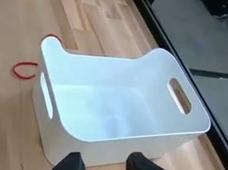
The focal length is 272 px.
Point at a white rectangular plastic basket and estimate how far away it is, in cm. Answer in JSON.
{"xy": [109, 109], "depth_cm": 38.5}
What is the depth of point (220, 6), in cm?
297.7
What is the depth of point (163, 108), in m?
0.39
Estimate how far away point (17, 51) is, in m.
0.39
